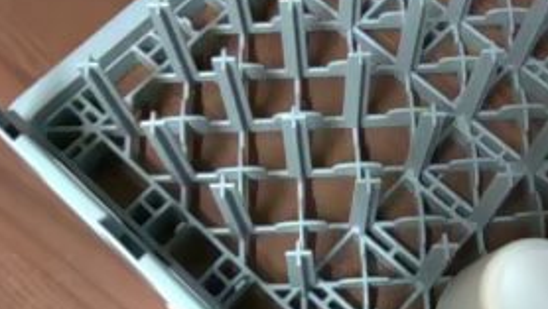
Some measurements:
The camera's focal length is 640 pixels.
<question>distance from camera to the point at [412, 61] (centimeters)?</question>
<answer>The point at [412, 61] sits about 44.4 cm away.</answer>
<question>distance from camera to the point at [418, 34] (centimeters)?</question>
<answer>The point at [418, 34] sits about 43.3 cm away.</answer>
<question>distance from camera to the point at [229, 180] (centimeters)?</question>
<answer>The point at [229, 180] sits about 42.5 cm away.</answer>
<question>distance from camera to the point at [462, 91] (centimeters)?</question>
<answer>The point at [462, 91] sits about 44.0 cm away.</answer>
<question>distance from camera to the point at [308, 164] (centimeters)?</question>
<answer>The point at [308, 164] sits about 42.3 cm away.</answer>
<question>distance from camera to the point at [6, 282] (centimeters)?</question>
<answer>The point at [6, 282] sits about 42.1 cm away.</answer>
